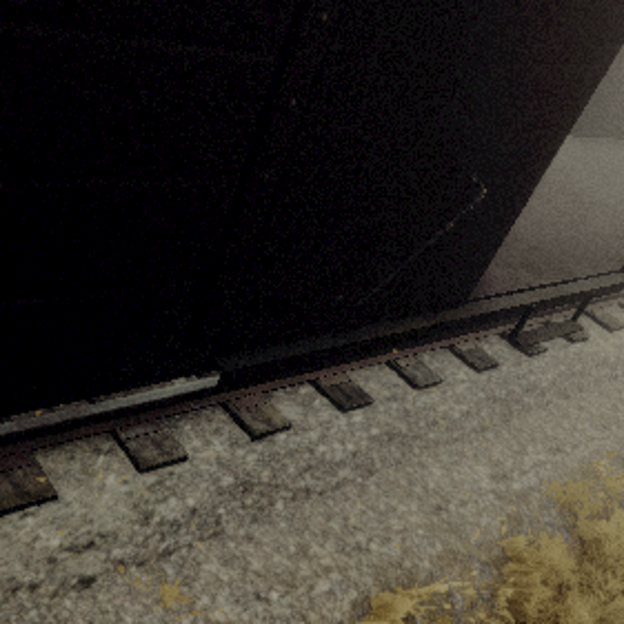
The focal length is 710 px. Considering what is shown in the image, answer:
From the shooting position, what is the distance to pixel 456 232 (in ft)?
15.7

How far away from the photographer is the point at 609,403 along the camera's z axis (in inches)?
336

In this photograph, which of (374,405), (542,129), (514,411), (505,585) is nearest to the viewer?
(542,129)

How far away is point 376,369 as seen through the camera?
22.8 feet

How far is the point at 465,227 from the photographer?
15.8ft

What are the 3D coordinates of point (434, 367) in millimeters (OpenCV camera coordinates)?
(1153, 609, 7399)

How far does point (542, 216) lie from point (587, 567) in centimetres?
378

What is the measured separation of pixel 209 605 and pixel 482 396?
403cm

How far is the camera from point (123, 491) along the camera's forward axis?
439 centimetres

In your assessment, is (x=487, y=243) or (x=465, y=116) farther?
(x=487, y=243)

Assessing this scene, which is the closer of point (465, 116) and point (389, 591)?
point (465, 116)

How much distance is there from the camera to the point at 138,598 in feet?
12.9

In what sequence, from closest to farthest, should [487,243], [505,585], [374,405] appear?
[487,243] < [505,585] < [374,405]

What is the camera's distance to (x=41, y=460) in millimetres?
4329

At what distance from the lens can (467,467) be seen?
21.0ft

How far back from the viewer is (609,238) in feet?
28.0

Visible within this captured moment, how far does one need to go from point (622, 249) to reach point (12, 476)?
268 inches

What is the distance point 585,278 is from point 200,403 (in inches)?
154

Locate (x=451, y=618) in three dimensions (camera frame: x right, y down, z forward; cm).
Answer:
(94, 214, 491)

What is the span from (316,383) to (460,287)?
156 cm

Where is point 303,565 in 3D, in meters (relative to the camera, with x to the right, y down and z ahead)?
(-0.08, 1.73, 4.68)

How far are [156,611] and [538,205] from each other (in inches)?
256
